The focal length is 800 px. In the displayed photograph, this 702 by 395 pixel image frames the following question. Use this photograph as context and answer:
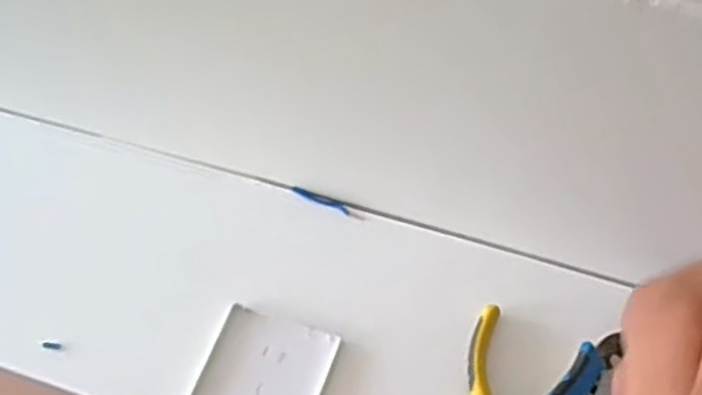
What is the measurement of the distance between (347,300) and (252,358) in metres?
0.079

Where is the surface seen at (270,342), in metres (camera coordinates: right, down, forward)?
(-0.057, 0.104, 0.587)

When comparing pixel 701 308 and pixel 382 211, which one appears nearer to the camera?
pixel 701 308

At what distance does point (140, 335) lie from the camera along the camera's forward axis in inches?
23.58

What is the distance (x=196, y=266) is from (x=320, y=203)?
0.348ft

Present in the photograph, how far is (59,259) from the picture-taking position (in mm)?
642

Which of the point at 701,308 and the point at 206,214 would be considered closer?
the point at 701,308

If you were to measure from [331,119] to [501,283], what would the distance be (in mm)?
217

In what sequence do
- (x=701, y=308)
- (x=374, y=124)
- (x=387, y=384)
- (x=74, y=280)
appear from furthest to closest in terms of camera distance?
(x=374, y=124)
(x=74, y=280)
(x=387, y=384)
(x=701, y=308)

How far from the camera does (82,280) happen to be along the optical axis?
62.9 cm

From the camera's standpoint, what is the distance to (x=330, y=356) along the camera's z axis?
578 millimetres

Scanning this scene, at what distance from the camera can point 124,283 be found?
0.625 meters

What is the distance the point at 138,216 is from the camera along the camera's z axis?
25.63 inches

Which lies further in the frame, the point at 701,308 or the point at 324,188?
the point at 324,188

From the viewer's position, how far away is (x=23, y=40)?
0.874 meters

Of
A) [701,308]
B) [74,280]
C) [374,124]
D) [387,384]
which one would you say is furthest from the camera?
[374,124]

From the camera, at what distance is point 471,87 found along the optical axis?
703 millimetres

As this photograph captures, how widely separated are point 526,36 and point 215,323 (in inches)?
14.81

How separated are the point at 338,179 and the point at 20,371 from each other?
0.271m

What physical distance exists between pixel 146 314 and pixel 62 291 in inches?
2.80

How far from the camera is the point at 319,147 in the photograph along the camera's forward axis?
26.82 inches

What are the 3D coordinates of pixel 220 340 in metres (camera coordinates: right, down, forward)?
(-0.093, 0.103, 0.592)

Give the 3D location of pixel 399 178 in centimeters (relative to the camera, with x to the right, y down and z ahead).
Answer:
(4.1, -1.6, 65.4)
